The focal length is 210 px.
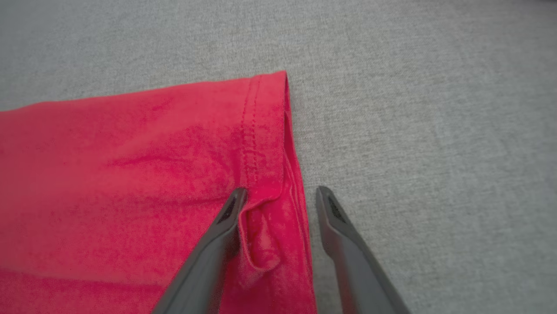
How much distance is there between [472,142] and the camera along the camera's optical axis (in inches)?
3.61

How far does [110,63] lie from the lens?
0.140 metres

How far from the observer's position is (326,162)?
9.6cm

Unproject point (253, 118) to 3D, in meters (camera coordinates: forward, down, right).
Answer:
(0.091, -0.016, -0.011)

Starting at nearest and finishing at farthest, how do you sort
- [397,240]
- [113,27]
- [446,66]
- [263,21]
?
[397,240]
[446,66]
[263,21]
[113,27]

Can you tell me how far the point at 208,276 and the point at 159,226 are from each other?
44 millimetres

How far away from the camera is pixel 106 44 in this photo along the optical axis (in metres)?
0.150

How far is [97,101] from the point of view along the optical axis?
0.383 feet

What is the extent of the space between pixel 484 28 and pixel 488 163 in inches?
3.24

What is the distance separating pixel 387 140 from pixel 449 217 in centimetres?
3.9

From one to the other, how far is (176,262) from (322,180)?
0.070 m

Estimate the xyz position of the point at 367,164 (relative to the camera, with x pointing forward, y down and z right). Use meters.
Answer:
(0.094, 0.004, 0.039)

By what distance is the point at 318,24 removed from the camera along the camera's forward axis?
0.127 metres

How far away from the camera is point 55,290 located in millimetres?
91

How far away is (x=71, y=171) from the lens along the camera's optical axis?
10.6 centimetres

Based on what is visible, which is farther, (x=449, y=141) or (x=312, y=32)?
(x=312, y=32)

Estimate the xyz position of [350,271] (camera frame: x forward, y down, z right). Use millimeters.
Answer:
(64, 34, 22)

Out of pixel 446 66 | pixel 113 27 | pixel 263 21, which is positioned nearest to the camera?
pixel 446 66

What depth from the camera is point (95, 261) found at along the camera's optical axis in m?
0.092

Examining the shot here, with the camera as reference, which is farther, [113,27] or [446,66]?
[113,27]

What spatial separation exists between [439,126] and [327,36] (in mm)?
76

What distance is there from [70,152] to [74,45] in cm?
10.6
